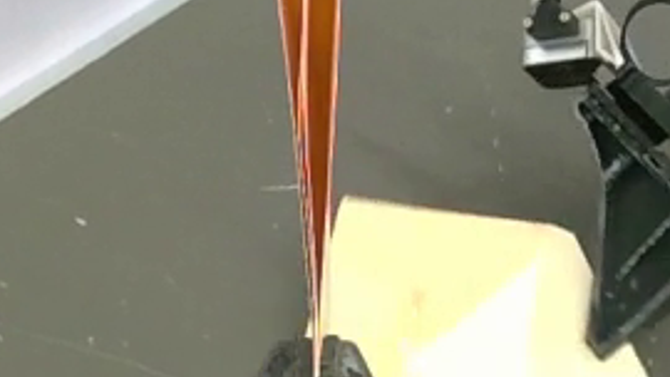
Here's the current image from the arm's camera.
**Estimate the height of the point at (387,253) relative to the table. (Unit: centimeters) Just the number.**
3.2

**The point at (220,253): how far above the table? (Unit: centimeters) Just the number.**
0.0

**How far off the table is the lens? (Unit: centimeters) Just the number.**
45.7

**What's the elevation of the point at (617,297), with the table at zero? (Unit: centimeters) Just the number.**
8.0

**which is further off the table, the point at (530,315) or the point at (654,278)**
point at (654,278)

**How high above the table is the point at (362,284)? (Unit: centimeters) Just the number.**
2.6

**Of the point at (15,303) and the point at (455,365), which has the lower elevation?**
point at (15,303)

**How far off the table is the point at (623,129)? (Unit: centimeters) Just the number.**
12.9

